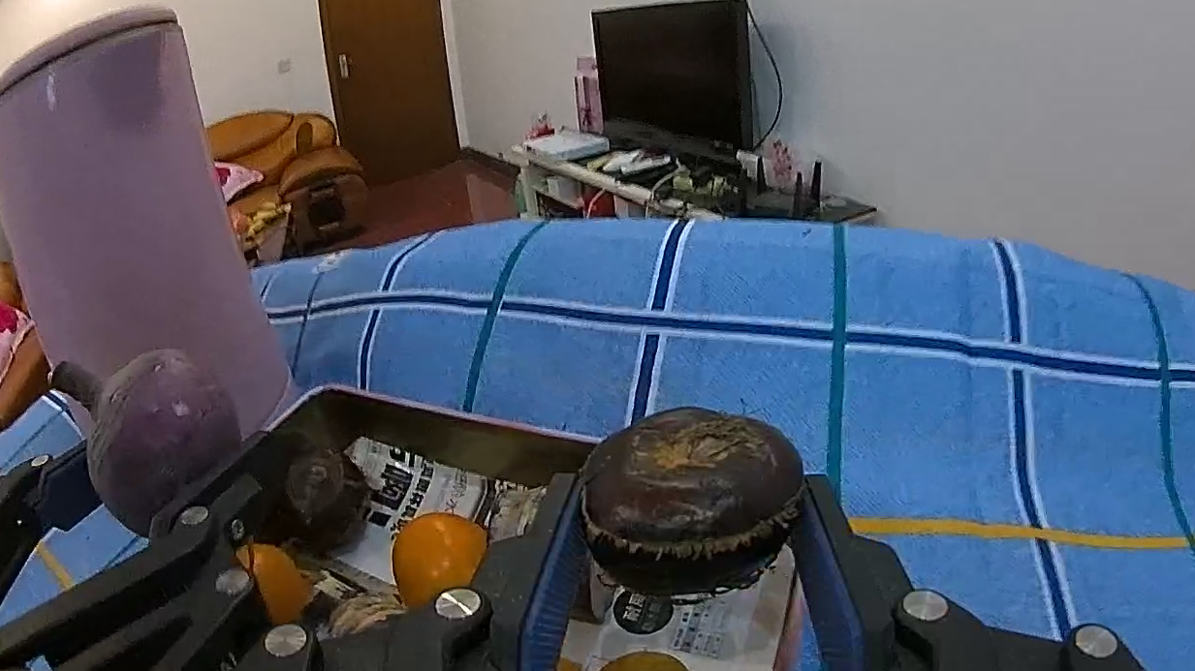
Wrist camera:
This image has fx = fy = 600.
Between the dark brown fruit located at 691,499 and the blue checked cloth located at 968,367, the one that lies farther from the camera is the blue checked cloth.
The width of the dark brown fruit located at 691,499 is 4.1 centimetres.
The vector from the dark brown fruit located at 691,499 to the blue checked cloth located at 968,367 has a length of 17.4 centimetres.
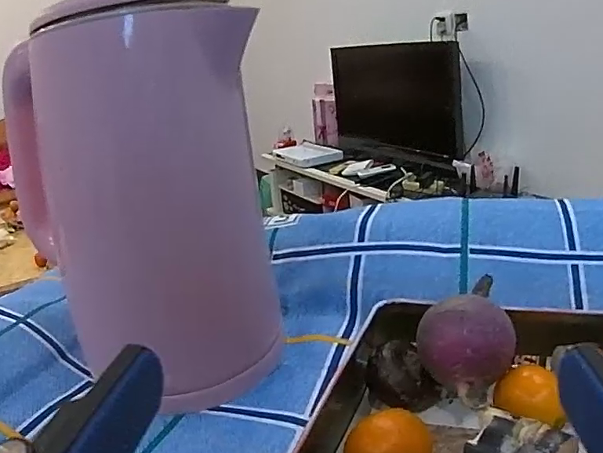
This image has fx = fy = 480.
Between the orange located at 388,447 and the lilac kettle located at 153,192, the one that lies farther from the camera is the lilac kettle.
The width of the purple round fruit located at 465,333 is 5.0 centimetres.
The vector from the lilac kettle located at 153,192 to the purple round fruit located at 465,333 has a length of 16.4 centimetres.
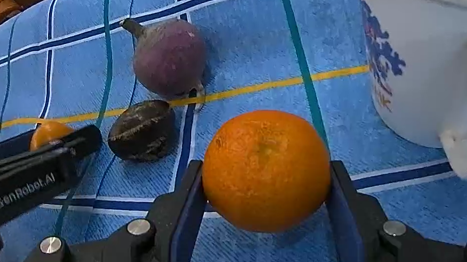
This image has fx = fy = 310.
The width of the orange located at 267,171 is 4.4 centimetres.
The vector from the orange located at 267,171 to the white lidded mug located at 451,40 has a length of 7.5 centimetres.
